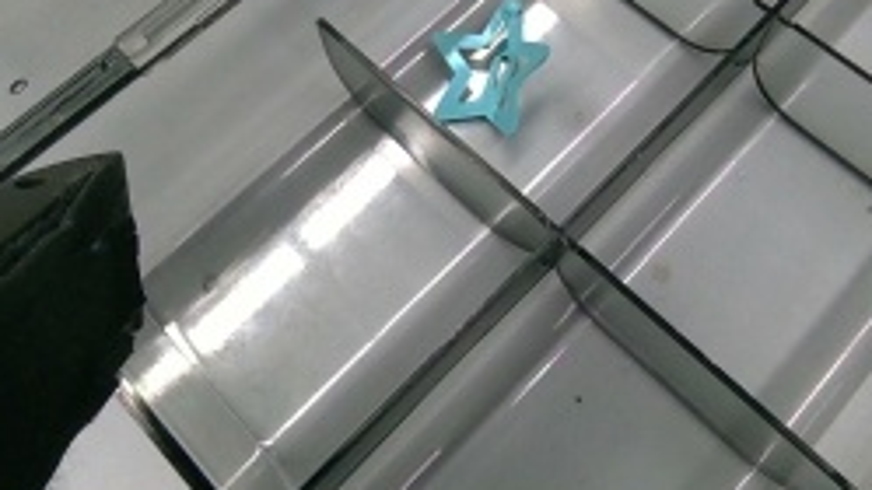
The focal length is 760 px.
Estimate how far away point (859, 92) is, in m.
0.137
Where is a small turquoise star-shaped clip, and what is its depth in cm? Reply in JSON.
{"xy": [495, 57], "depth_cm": 16.0}
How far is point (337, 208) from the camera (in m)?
0.151
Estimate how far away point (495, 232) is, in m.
0.148
